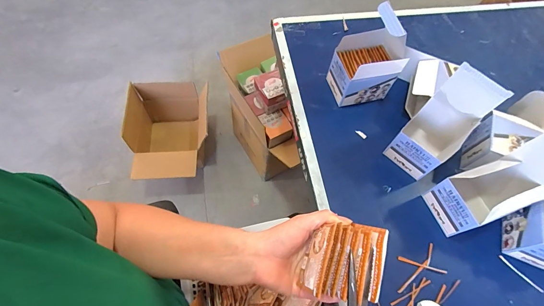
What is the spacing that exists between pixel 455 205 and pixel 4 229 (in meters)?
0.524

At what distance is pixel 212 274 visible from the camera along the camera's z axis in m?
0.340

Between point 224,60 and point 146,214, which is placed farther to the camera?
point 224,60

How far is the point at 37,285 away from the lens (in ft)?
0.706

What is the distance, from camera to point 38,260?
0.745 ft

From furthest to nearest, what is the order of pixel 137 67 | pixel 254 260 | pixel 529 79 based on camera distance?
pixel 137 67, pixel 529 79, pixel 254 260

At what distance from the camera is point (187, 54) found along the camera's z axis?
1.697 m

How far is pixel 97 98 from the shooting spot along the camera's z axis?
162.5cm

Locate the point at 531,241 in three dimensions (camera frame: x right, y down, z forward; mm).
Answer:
(386, 132, 432)

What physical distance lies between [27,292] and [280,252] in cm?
21.9

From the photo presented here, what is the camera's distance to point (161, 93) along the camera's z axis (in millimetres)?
1263

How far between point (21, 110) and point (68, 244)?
1807 millimetres

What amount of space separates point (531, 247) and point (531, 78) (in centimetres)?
42.7

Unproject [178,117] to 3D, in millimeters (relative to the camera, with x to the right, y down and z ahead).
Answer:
(-461, -174, 1435)

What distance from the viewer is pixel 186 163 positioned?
3.768 ft

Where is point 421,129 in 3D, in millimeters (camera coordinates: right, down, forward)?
(287, -46, 558)

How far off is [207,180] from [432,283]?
1.066 m

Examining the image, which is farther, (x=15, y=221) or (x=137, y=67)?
(x=137, y=67)

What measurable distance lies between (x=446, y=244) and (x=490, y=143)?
0.588ft

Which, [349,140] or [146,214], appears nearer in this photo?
[146,214]

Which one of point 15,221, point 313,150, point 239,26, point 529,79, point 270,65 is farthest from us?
point 239,26

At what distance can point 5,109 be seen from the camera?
5.287 feet

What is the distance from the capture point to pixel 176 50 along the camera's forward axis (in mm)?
1699
